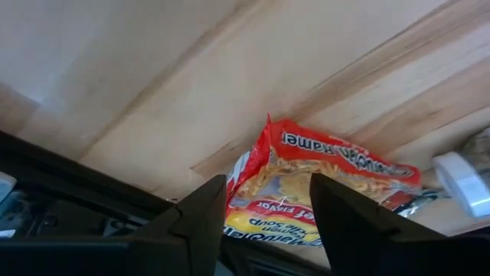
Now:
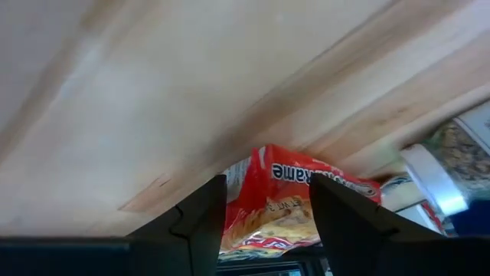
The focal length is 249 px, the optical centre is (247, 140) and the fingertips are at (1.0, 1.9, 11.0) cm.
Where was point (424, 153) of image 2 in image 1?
[456, 159]
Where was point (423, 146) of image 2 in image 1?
[456, 152]
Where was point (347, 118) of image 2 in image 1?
[383, 114]
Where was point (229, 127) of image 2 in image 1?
[298, 102]
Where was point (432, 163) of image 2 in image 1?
[464, 167]
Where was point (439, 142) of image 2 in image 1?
[470, 149]
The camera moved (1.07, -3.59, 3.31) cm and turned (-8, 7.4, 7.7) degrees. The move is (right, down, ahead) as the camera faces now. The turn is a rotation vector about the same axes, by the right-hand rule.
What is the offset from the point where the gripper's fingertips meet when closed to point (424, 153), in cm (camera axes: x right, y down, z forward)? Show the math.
Same point in image 1: (456, 159)
Lens distortion: small
Without the rotation = (456, 159) rotated by (8, -7.4, -7.7) degrees = (406, 100)
Disparity in y = 100 - 153 = -53 px
Pixels from centre = 100 - 140 = -40 px
Depth = (focal length × move down - pixels from centre × move ahead) / disparity = (249 × (-3.59) - (-40) × 3.31) / (-53) = (-893.91 - (-132.4)) / (-53) = -761.51 / (-53) = 14.4 cm
Right of the camera ≈ 10.4 cm
Down from the camera ≈ 0.8 cm
From the fingertips = (right, down, depth) - fingertips = (10.4, 0.8, 14.4) - (1.0, 1.9, 11.0) = (9.4, -1.1, 3.4) cm
Between the fingers? no
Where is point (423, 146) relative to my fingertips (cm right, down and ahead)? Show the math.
Same point in image 1: (456, 152)
Lens distortion: small
Without the rotation = (456, 152) rotated by (8, -7.4, -7.7) degrees = (406, 94)
Disparity in y = 94 - 146 = -52 px
Pixels from centre = 94 - 140 = -46 px
Depth = (focal length × move down - pixels from centre × move ahead) / disparity = (249 × (-3.59) - (-46) × 3.31) / (-52) = (-893.91 - (-152.26)) / (-52) = -741.65 / (-52) = 14.3 cm
Right of the camera = (x - centre x) × depth / focal length = (423 - 247) × 14.3 / 249 = 10.1 cm
Down from the camera = (y - centre y) × depth / focal length = (146 - 140) × 14.3 / 249 = 0.3 cm
From the fingertips = (right, down, depth) - fingertips = (10.1, 0.3, 14.3) - (1.0, 1.9, 11.0) = (9.1, -1.6, 3.3) cm
Between the fingers? no
